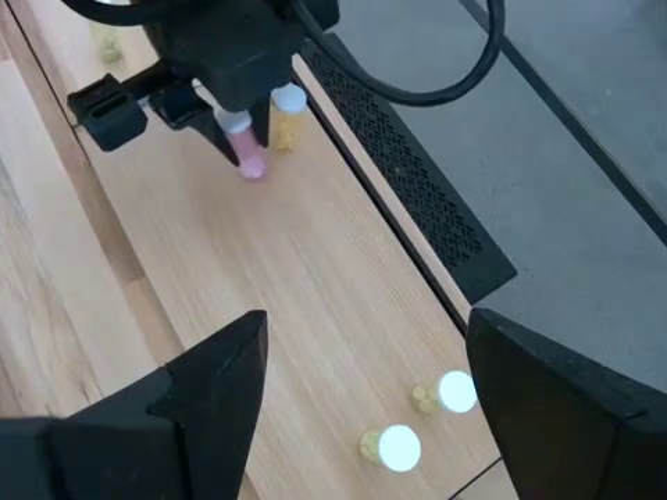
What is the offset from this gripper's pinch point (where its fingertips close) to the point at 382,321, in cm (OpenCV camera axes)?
(3.1, 3.9, 25.9)

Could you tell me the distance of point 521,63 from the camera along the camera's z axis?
185.8cm

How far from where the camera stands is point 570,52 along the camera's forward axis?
1.939 meters

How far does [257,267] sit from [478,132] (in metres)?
1.495

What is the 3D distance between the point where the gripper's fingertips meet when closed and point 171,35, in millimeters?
221

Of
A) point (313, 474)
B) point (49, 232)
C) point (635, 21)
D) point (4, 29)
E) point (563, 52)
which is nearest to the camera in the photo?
point (313, 474)

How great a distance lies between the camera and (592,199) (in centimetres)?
164.2

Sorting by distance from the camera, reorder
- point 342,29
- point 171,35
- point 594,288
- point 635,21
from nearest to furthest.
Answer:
1. point 171,35
2. point 594,288
3. point 342,29
4. point 635,21

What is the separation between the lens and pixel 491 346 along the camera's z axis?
0.091 m

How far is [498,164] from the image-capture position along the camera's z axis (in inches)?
63.91

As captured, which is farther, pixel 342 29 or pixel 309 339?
pixel 342 29

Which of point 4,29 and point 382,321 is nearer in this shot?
point 382,321

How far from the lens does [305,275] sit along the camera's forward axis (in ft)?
1.220

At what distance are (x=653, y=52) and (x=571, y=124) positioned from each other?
0.708 m

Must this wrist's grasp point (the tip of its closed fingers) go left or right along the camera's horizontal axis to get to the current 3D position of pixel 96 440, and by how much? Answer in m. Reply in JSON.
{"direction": "left", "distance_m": 0.032}

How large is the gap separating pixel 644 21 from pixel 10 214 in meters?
2.662

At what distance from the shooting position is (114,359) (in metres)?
0.358

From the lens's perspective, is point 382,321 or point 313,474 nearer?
point 313,474

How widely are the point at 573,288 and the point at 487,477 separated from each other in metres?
1.326

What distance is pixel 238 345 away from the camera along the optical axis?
84 millimetres

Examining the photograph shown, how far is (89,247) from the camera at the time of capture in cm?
38.7

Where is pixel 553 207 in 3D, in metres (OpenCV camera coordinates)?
(0.776, -0.149, 1.594)

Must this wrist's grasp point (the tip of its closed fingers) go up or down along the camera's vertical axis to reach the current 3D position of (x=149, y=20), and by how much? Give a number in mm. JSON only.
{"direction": "up", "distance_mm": 146}

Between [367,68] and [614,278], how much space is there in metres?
1.149

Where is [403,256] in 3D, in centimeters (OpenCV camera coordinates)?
(6.1, 0.6, 39.5)

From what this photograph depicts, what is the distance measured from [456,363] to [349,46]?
5.330ft

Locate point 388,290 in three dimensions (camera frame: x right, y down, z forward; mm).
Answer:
(46, 35, 380)
